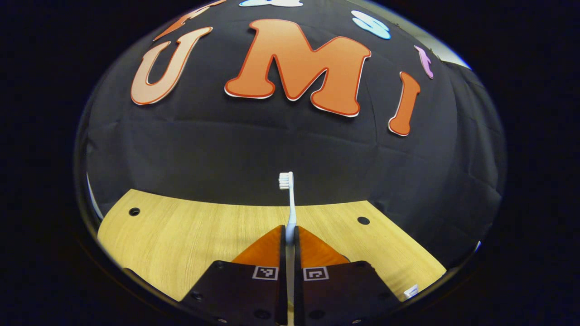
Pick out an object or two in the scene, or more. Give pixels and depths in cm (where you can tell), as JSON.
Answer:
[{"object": "toothbrush", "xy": [292, 215]}, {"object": "desk", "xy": [190, 226], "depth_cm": 32.4}]

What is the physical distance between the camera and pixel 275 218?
1.530 feet

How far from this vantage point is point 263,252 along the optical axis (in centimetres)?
8.8

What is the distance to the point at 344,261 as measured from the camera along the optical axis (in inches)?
2.92

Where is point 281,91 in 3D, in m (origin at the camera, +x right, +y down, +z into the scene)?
(-0.028, -0.206, 0.312)

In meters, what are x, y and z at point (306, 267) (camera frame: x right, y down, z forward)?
(0.008, 0.071, 0.069)

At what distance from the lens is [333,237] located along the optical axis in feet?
1.362

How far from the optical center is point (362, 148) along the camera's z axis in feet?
1.522

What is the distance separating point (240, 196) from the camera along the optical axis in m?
0.463

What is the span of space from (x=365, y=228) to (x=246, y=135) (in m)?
0.549

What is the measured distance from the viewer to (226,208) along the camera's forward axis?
0.462 meters

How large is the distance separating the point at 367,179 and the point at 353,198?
121 millimetres

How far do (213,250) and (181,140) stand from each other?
0.343 metres

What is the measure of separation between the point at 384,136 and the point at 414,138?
0.241 meters

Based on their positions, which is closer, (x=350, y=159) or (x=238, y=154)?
(x=238, y=154)

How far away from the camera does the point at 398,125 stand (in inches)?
17.35

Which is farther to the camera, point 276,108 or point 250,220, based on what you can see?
point 250,220
